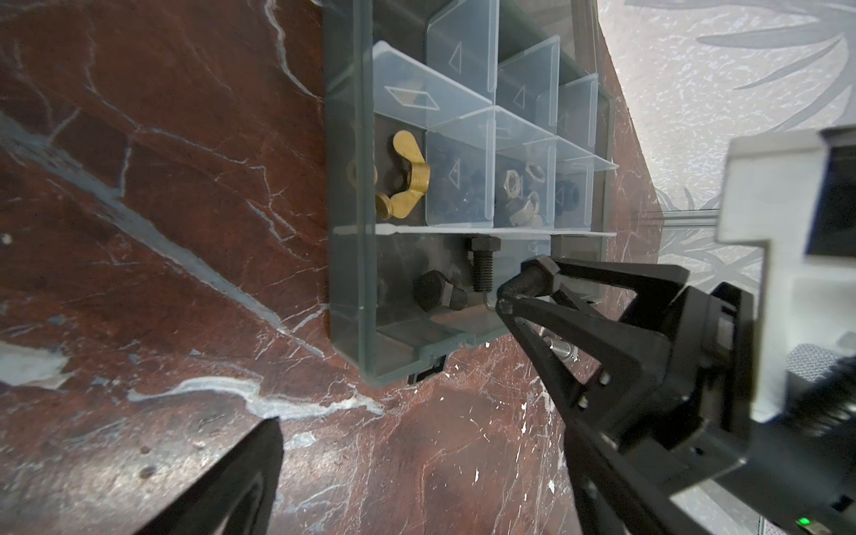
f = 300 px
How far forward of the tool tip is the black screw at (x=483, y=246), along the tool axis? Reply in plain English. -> The approach-axis offset between the TCP and the black screw at (x=483, y=246) is 0.146 m.
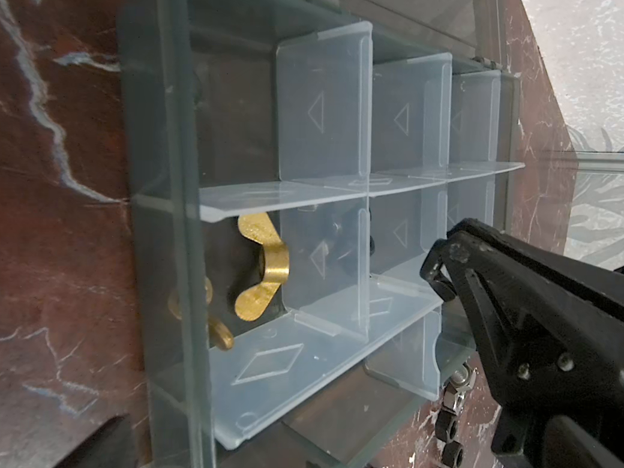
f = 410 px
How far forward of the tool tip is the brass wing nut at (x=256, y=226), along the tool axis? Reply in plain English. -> The approach-axis offset between the TCP and the brass wing nut at (x=256, y=226) is 0.099 m.
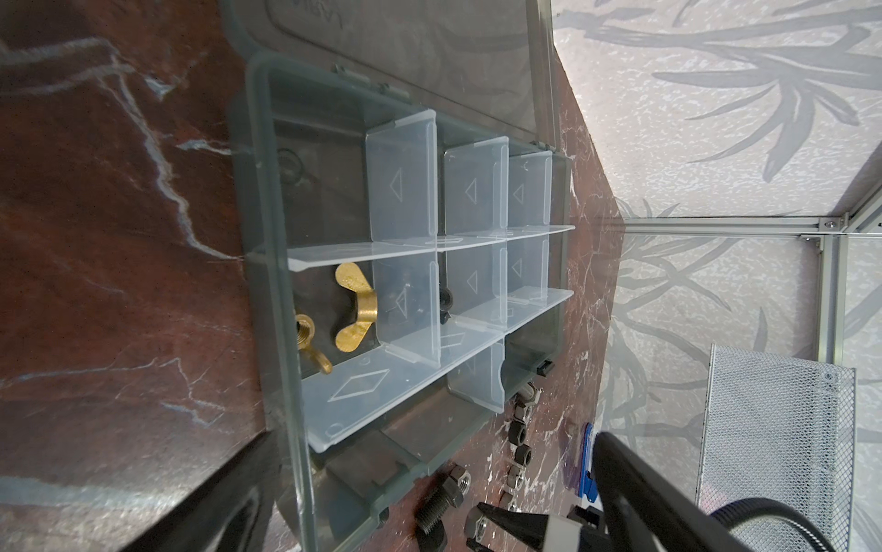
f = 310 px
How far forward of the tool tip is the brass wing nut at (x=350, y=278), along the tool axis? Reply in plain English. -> The approach-axis offset between the TCP and the brass wing nut at (x=350, y=278) is 0.097 m.
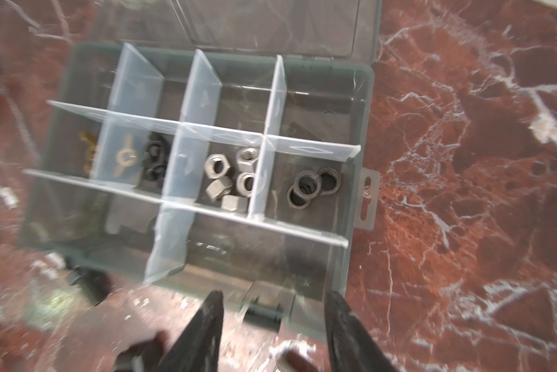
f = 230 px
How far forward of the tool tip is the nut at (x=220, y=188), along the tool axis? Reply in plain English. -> The approach-axis offset between the TCP and the nut at (x=220, y=188) is 0.121 m.
